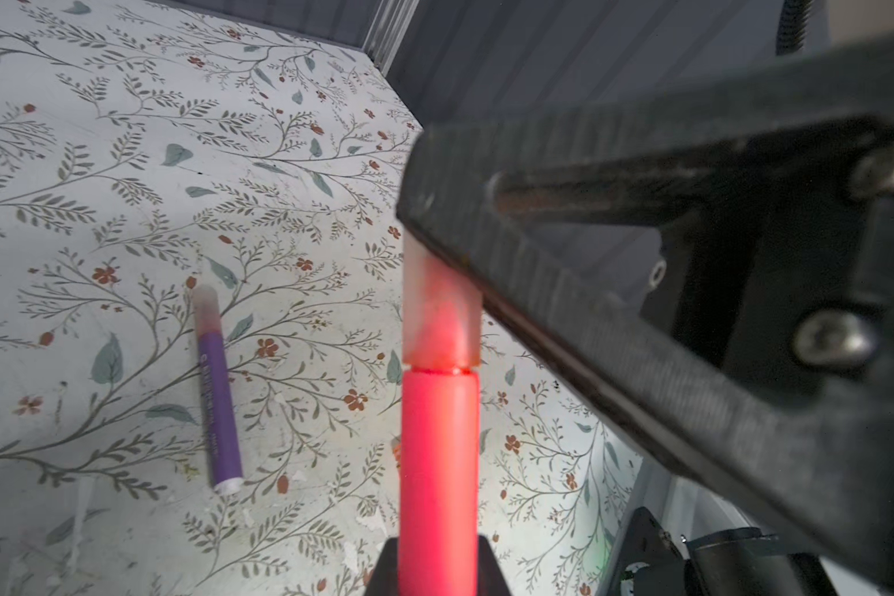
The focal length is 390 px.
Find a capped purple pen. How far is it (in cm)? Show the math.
Pixel: (219, 397)
Endpoints: (199, 285), (229, 493)
Size in the image = √((229 − 199)² + (493 − 285)²) = 210 px
Real size ≈ 13.7 cm
Depth = focal length × real size / size in the image = 390 × 13.7 / 210 = 25.4 cm
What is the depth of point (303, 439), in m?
0.269
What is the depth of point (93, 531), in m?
0.190
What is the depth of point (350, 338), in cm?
33.4
